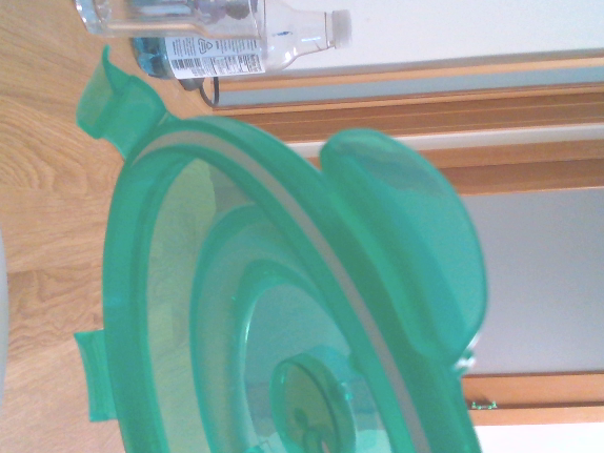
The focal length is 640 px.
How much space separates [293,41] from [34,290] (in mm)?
337

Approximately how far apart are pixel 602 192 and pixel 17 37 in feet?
8.043

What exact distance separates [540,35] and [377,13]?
33.8 centimetres

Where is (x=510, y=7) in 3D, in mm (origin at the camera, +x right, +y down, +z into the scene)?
(344, -362, 1066)

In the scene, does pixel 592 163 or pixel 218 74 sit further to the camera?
pixel 592 163

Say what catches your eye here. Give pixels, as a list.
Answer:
- lid (273, 327)

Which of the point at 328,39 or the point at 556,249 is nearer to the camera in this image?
the point at 328,39

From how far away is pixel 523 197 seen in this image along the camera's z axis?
2.488 meters

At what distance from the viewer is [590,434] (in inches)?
103.10

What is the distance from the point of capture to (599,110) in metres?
2.158

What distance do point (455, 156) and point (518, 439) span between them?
3.949 feet

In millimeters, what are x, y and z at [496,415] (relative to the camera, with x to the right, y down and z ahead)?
(787, 769, 2620)

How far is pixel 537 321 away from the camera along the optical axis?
8.419 feet

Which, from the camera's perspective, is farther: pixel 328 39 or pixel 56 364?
pixel 328 39

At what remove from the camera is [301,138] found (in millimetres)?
2254

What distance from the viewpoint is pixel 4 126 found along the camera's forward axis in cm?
38.0

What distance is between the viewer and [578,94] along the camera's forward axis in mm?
2151

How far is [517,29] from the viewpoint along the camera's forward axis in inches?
45.12
